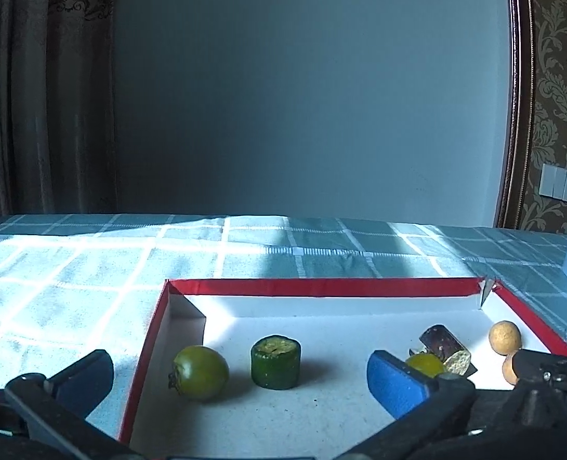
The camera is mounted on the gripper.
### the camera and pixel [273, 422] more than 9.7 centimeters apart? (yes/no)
yes

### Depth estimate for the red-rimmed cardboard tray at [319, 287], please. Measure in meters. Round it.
0.34 meters

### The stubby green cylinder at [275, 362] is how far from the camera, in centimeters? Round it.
23 centimeters

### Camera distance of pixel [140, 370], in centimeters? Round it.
21 centimeters

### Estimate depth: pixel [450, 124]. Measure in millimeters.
1036 millimeters

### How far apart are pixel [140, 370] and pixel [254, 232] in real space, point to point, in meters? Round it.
0.35 meters

